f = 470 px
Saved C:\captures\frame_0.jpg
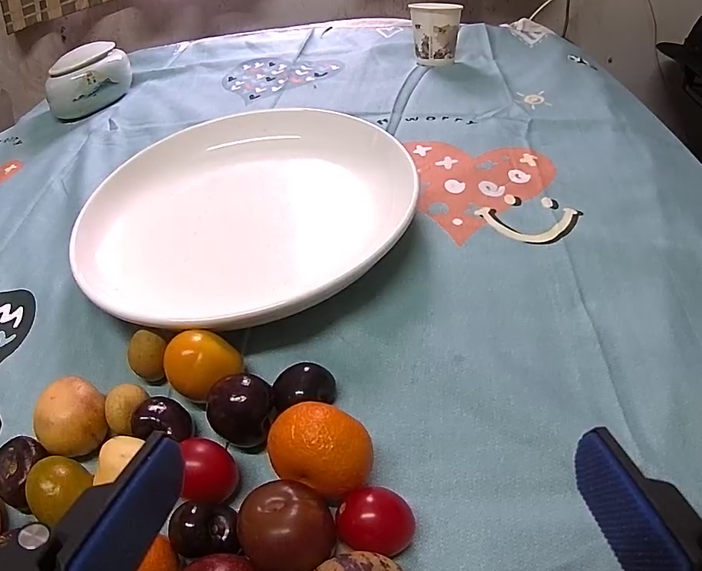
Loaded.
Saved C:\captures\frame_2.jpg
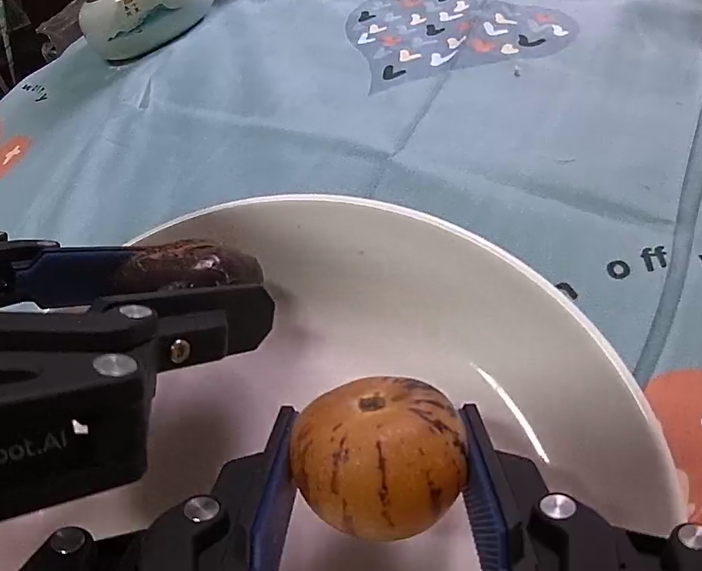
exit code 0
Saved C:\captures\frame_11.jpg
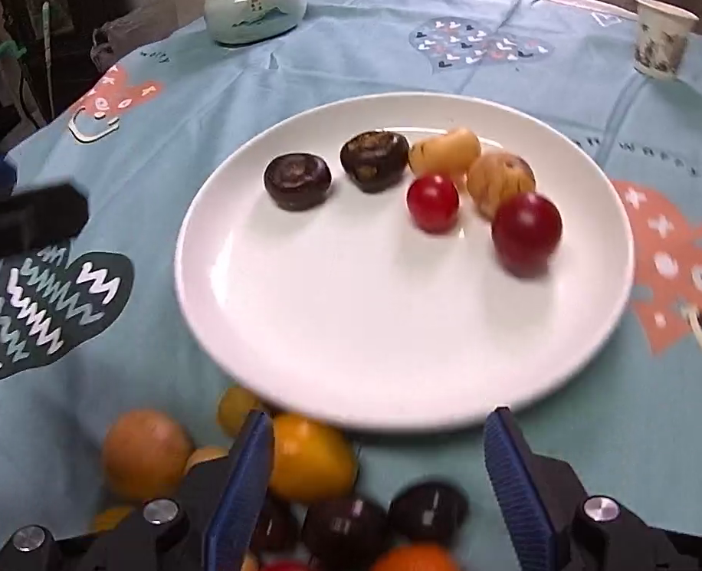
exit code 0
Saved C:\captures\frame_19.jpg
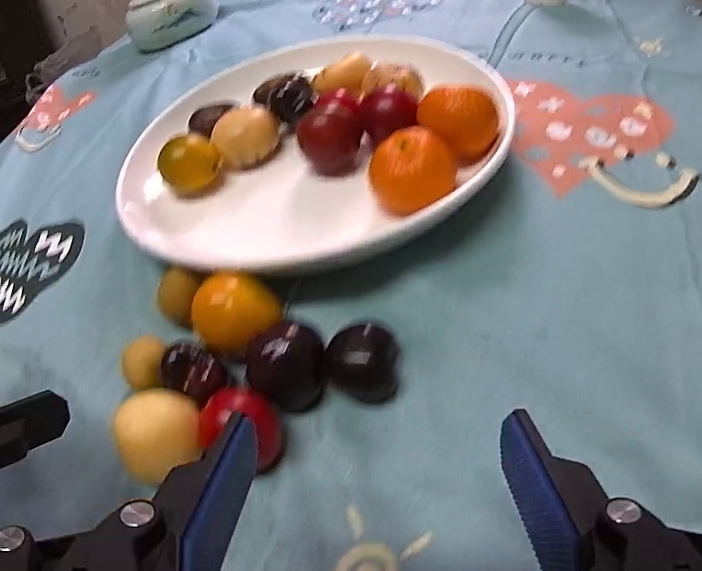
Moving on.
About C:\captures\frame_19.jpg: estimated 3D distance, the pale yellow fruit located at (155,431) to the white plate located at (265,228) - 5.3 inches
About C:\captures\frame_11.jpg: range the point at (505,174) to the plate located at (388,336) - 4.5 inches
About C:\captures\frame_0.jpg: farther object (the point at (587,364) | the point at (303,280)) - the point at (303,280)
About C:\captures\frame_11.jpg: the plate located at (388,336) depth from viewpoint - 9.2 inches
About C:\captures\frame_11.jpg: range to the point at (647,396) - 7.7 inches
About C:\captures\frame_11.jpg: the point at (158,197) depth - 13.5 inches
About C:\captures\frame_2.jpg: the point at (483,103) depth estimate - 9.2 inches
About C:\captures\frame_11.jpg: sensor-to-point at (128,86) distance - 19.6 inches
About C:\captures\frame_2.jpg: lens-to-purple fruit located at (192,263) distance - 5.5 inches
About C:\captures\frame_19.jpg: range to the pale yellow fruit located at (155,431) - 6.3 inches
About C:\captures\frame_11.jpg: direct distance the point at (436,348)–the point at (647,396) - 4.4 inches
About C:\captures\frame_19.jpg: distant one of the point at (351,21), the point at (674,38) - the point at (351,21)
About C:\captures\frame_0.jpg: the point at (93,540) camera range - 2.6 inches
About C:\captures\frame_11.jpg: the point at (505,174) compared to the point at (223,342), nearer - the point at (223,342)
